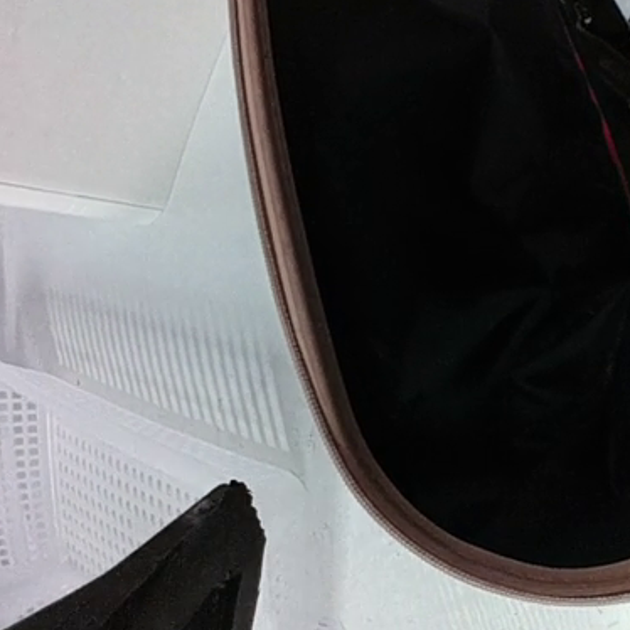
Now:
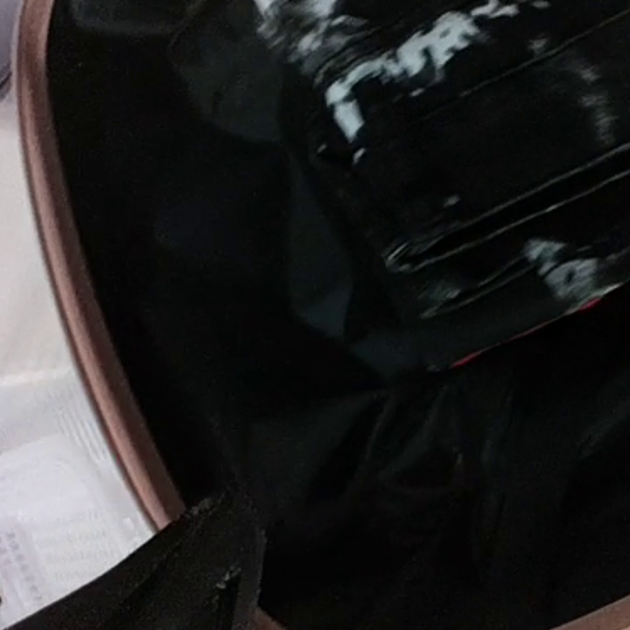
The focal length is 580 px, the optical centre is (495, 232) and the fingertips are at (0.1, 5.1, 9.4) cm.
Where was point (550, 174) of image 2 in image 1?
out of view
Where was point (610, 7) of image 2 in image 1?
out of view
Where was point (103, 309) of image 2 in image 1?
[289, 150]
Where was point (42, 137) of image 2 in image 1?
out of view
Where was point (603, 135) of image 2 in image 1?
out of view
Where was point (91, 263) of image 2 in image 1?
[281, 97]
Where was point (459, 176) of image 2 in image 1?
out of view
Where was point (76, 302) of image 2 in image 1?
[269, 140]
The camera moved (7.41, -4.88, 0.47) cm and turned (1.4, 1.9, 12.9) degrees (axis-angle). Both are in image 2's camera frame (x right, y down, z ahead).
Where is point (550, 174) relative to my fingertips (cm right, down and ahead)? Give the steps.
Same point in image 1: out of view, so can't triangulate
Depth ≈ 17.8 cm
Right of the camera = (x - centre x) × depth / focal length = (550 - 495) × 17.8 / 580 = 1.7 cm
Down from the camera = (y - centre y) × depth / focal length = (174 - 232) × 17.8 / 580 = -1.8 cm
Offset = (right, down, depth) - fingertips = (1.7, -1.8, 17.8) - (0.1, 5.1, 9.4) = (1.6, -6.9, 8.4) cm
Is that point where the fingertips would close? no
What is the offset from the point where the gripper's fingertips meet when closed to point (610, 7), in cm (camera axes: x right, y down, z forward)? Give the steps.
Same point in image 1: out of view, so can't triangulate
Depth ≈ 17.4 cm
Right of the camera ≈ 3.7 cm
Down from the camera ≈ -7.2 cm
Offset = (right, down, depth) - fingertips = (3.7, -7.2, 17.4) - (0.1, 5.1, 9.4) = (3.6, -12.3, 8.0) cm
Is that point where the fingertips would close? no
